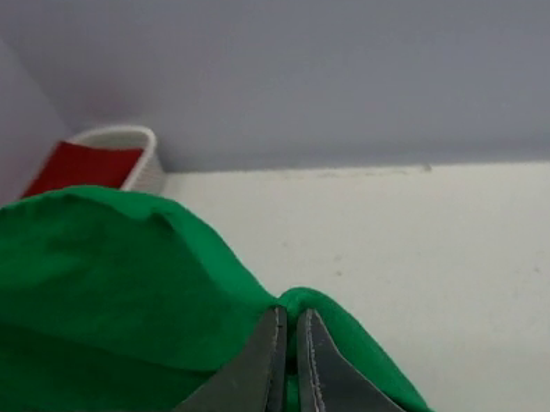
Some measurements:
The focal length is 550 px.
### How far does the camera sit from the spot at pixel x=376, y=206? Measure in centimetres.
79.9 centimetres.

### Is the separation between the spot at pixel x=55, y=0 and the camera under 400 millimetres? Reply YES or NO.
NO.

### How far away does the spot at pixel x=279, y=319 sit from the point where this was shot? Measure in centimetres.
13.1 centimetres.

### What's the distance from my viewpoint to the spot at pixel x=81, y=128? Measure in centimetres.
108.7 centimetres.

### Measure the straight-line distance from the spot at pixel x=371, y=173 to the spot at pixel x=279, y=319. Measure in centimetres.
74.0 centimetres.

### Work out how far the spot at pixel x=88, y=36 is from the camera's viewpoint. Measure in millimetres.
898 millimetres.

